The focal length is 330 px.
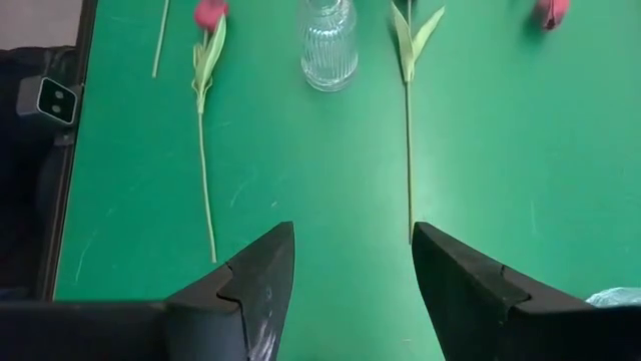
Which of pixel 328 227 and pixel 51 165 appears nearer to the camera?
pixel 328 227

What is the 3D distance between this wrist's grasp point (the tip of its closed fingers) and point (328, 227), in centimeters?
23.3

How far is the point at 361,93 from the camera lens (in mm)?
377

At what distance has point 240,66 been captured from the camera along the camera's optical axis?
398mm

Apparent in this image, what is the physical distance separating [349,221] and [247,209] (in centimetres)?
11.0

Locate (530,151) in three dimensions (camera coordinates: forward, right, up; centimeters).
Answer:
(34.5, 22.0, 3.3)

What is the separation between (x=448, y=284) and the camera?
0.079 metres

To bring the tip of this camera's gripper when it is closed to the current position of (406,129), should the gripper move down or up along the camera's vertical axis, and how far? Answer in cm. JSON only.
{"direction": "up", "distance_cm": 7.7}

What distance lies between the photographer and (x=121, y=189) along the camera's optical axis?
14.50 inches

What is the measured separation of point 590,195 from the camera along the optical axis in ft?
1.080

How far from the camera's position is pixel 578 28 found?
379 millimetres

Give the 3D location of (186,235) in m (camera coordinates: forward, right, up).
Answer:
(0.349, -0.150, -0.057)

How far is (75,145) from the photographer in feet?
1.277

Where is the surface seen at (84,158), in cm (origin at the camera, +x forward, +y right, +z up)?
(38.1, -28.6, 2.8)

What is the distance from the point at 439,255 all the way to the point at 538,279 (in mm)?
300

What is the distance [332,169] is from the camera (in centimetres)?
35.6

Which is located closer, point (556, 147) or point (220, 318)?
point (220, 318)

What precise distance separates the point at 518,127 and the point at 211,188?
13.57 inches

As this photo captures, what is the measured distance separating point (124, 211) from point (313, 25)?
0.936 feet

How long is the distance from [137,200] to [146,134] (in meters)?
0.079

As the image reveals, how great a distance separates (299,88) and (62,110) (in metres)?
0.277

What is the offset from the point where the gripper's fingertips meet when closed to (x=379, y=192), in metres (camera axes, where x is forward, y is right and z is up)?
(0.237, 0.047, 0.009)

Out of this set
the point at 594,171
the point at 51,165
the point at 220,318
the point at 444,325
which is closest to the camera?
the point at 220,318

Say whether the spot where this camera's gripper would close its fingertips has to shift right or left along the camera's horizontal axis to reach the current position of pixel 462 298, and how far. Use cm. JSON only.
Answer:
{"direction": "right", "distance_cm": 2.1}

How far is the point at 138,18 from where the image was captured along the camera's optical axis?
16.86 inches

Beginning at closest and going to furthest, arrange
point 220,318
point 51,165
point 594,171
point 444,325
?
1. point 220,318
2. point 444,325
3. point 594,171
4. point 51,165

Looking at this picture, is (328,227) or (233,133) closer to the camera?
(328,227)
